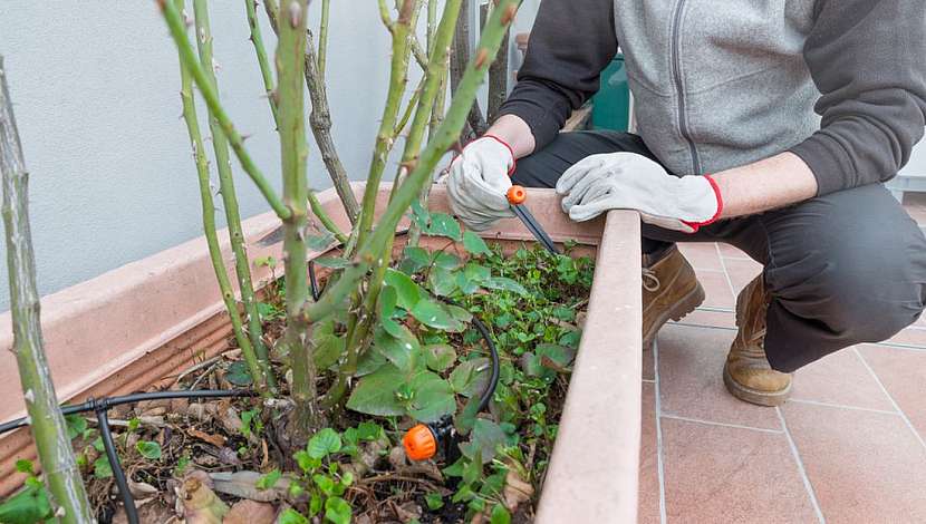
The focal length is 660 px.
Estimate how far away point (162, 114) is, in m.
0.753
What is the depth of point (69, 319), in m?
0.548
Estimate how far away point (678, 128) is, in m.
0.953
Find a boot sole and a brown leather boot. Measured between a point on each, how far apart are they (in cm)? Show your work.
Boot sole: pixel (754, 393), depth ≈ 96.6 cm
Brown leather boot: pixel (752, 352), depth ≈ 97.6 cm
Difference in the image plane ≈ 5.8 cm
Depth difference = 97.6 - 96.6 = 1.0 cm
Distance = √(difference in the image plane² + depth difference²) = √(5.8² + 1.0²) = 5.9 cm
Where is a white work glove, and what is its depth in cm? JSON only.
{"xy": [638, 192], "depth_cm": 78.7}
